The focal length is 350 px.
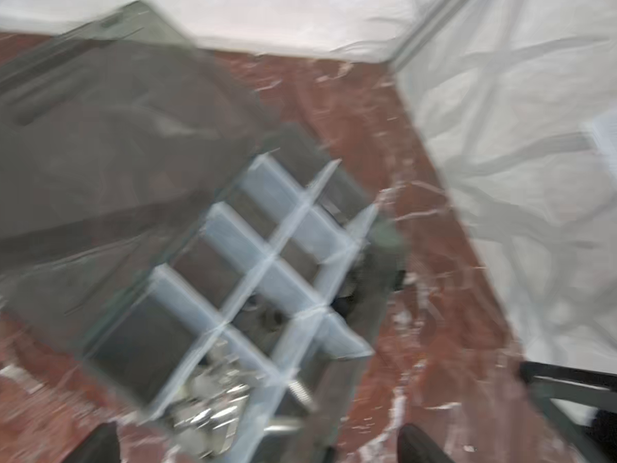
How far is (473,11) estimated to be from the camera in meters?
0.59

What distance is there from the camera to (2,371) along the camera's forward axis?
0.21 meters

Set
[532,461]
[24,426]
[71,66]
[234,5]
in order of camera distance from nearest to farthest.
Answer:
[24,426] → [71,66] → [234,5] → [532,461]

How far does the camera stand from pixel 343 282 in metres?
0.37

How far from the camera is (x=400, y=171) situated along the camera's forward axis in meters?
0.56

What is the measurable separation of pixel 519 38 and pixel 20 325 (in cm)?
69.0

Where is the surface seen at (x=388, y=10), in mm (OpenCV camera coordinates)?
(122, -327, 588)

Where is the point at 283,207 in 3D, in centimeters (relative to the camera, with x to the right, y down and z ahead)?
(-2.8, -2.3, 35.9)

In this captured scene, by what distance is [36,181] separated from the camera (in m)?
0.26

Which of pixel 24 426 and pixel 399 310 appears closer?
pixel 24 426

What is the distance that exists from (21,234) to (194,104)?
0.692 feet

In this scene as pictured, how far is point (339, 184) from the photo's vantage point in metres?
0.41

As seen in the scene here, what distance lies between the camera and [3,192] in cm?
24.1

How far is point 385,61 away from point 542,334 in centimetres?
49.8

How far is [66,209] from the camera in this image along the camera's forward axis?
0.26 meters

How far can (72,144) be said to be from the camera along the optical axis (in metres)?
0.28

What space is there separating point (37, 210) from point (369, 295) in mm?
327

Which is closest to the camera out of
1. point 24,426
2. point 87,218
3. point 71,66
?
point 24,426

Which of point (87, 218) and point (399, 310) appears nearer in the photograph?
point (87, 218)

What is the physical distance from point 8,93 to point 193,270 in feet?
0.69

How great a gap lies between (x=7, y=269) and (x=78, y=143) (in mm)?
118

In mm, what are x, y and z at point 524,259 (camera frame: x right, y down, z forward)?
(336, 44, 598)

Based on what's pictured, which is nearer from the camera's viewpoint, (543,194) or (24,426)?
(24,426)
